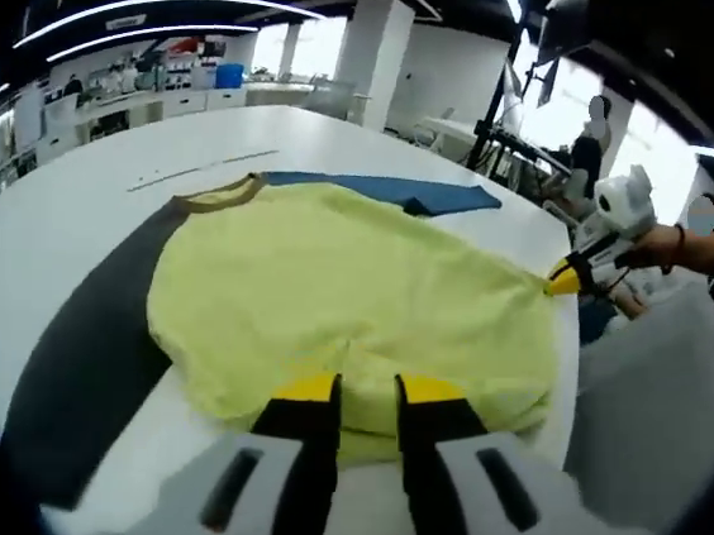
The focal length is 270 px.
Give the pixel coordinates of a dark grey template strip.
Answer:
[90, 345]

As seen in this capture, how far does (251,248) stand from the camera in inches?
9.26

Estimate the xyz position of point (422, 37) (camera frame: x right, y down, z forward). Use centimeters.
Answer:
(121.8, -445.5, 359.9)

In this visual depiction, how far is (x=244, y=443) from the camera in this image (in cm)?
6.3

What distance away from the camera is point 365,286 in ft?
0.76

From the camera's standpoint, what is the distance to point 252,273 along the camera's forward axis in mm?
211

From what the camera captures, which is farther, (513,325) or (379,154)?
(379,154)

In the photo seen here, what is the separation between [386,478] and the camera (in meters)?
0.11

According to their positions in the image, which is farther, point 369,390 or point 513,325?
point 513,325

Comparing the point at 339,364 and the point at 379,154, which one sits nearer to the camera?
the point at 339,364

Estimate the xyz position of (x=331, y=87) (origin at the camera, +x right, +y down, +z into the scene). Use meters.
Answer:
(-0.301, -1.963, 2.435)

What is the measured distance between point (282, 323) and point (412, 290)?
0.12m

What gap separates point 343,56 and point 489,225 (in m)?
4.90

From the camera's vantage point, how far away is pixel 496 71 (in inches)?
124.96

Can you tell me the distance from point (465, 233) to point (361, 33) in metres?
4.85

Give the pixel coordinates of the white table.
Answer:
(65, 218)

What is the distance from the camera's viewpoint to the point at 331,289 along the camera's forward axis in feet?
0.72

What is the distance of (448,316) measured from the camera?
0.22 meters

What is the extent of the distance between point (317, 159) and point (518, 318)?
42.3cm
